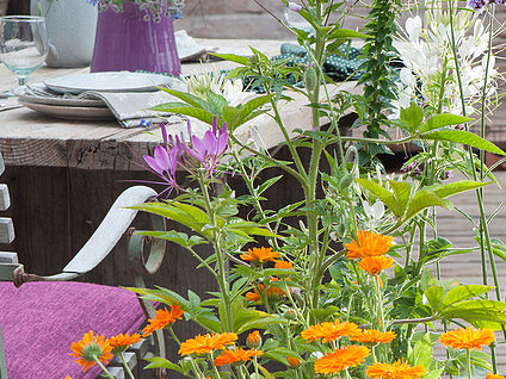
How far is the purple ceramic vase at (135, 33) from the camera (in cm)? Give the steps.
Edges: (91, 63), (180, 64)
Real span ≈ 12.7 cm
Span in the image = √((180 − 91)² + (64 − 63)²) = 89 px
Focal length ≈ 4050 px
Distance from the camera = focal length × real span ÷ span in the image = 4050 × 12.7 ÷ 89 = 577.9 cm
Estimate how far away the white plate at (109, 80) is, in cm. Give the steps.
Edges: (45, 83), (174, 80)
Real span ≈ 17.8 cm
Span in the image = √((174 − 45)² + (83 − 80)²) = 129 px
Distance from the camera = focal length × real span ÷ span in the image = 4050 × 17.8 ÷ 129 = 558.8 cm
